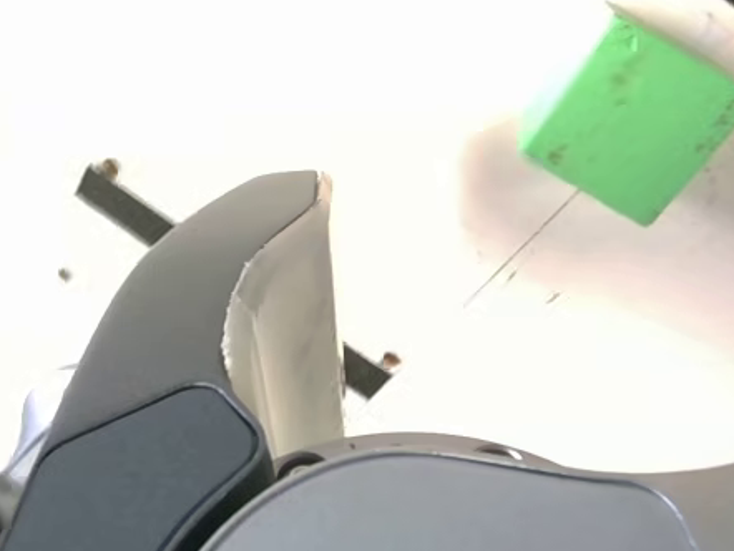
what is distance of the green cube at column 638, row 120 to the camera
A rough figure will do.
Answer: ~16 cm.
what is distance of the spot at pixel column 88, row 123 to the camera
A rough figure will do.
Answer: ~24 cm.
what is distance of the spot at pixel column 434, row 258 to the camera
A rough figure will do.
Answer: ~24 cm.
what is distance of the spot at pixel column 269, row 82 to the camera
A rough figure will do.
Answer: ~22 cm.
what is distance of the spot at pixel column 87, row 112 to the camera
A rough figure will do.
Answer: ~24 cm.
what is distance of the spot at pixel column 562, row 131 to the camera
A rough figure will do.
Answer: ~17 cm.
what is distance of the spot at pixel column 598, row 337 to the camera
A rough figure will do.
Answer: ~24 cm.
